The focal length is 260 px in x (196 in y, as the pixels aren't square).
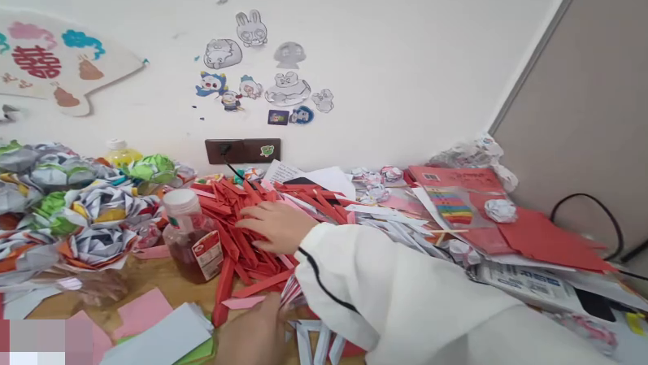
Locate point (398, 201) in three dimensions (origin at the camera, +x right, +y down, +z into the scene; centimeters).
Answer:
(16.1, 5.2, 61.7)

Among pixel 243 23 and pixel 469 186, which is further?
pixel 469 186

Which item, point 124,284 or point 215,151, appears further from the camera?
point 215,151

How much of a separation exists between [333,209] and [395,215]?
116mm

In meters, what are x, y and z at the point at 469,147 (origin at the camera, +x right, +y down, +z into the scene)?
(0.364, -0.121, 0.691)

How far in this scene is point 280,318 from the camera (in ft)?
1.101

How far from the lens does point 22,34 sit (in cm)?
32.2

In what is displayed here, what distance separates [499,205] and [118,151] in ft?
2.437

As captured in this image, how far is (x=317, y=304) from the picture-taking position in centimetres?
33.8

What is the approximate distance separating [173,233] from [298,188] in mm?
268

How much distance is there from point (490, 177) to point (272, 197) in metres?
0.543

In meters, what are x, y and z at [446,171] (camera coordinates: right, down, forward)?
(0.299, -0.041, 0.681)

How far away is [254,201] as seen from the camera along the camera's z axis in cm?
48.1

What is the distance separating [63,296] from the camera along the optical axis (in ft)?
1.201

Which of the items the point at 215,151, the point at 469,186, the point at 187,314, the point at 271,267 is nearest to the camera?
the point at 187,314

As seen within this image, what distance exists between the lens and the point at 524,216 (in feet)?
1.948

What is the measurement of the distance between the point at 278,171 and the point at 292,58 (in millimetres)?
313

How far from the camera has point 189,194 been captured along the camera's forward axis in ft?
1.023

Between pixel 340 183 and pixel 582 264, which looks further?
pixel 340 183

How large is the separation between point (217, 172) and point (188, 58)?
0.334 metres

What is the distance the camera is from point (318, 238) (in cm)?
34.7

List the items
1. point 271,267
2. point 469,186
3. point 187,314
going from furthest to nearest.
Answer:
1. point 469,186
2. point 271,267
3. point 187,314

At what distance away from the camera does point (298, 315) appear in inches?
15.11
